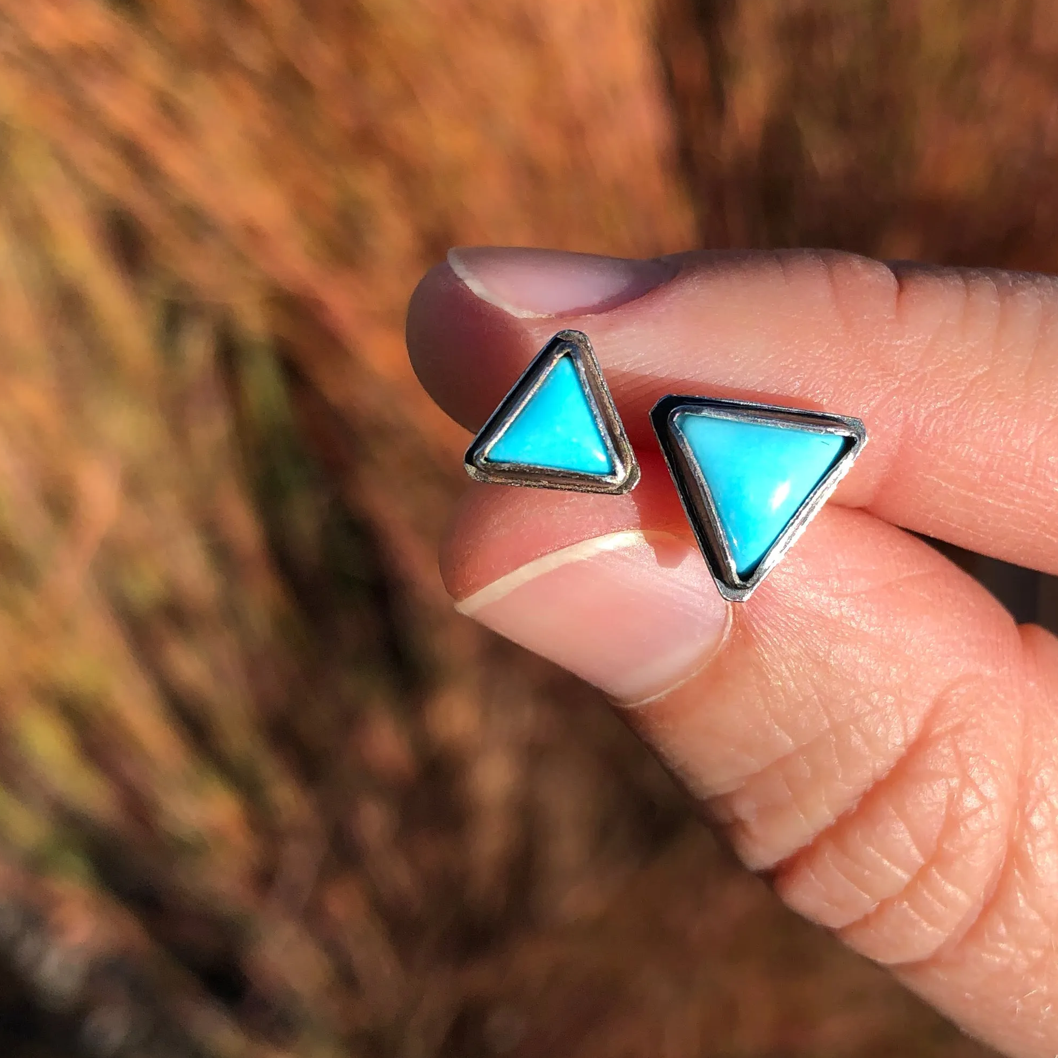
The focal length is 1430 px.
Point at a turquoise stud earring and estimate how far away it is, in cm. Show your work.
Pixel: (752, 478)
Opposite edges: (705, 562), (796, 408)
Size in pixels = √((796 - 705)² + (562 - 408)²) = 179 px
Real size ≈ 1.0 cm
Depth = focal length · real size / size in pixels = 1430 · 1.0 / 179 = 8.0 cm
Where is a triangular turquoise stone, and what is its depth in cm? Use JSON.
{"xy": [757, 476], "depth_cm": 8.1}
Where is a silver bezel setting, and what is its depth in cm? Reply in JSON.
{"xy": [702, 491], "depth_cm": 8.0}
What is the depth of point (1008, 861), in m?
0.088
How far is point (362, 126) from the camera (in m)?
0.115
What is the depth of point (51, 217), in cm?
11.6
